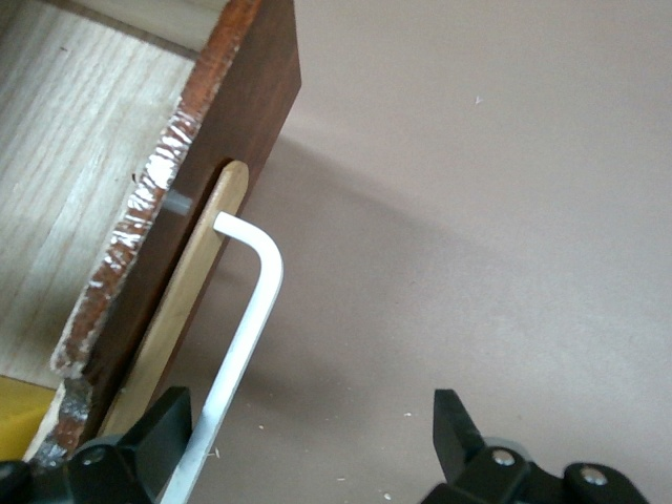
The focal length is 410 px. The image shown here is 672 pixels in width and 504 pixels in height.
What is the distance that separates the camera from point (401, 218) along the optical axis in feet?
0.997

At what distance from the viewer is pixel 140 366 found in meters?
0.141

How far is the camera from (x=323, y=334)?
0.293 m

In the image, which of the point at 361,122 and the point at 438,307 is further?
the point at 361,122

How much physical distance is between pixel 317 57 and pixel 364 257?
0.165 metres

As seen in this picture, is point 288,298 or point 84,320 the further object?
point 288,298

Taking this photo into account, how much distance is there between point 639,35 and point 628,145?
0.302 ft

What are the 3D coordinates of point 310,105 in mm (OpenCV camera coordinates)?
(-23, -118, 317)

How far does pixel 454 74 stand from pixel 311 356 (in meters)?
0.243

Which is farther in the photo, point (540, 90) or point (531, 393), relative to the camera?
point (540, 90)

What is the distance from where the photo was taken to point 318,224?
1.000 ft

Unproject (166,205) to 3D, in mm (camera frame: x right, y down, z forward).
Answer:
(-52, -15, 121)

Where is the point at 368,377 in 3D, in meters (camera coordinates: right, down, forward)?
(0.020, 0.086, 0.289)

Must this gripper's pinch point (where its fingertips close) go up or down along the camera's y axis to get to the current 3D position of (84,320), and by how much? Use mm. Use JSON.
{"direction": "up", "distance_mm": 45}

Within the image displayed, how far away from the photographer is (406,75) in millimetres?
319

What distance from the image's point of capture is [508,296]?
0.964 feet

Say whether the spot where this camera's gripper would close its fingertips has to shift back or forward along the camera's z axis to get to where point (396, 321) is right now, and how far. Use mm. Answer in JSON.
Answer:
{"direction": "forward", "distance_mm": 129}

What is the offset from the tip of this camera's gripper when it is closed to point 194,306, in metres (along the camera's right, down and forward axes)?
(-0.057, -0.039, 0.025)

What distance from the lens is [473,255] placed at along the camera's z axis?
0.980ft

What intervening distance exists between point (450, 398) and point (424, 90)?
0.253 metres

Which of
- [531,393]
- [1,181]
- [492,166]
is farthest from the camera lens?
[492,166]

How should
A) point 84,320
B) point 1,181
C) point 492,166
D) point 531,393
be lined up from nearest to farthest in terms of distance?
point 84,320
point 1,181
point 531,393
point 492,166

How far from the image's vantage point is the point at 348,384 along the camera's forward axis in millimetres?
288

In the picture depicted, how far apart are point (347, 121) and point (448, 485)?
276 mm

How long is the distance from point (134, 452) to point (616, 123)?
0.369 meters

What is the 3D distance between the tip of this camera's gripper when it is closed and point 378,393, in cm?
13.3

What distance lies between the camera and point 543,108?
31.3cm
